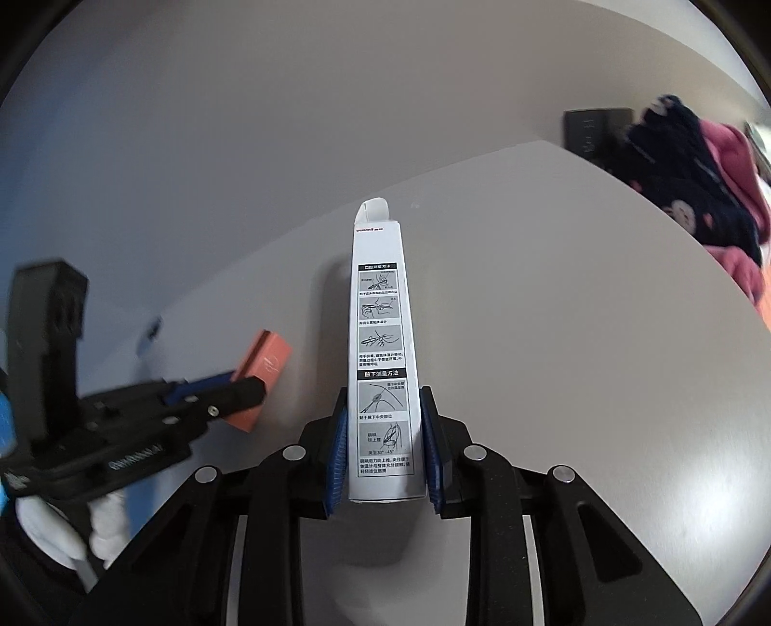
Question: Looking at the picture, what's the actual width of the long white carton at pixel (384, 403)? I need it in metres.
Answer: 0.026 metres.

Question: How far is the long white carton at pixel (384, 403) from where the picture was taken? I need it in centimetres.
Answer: 10.4 centimetres.

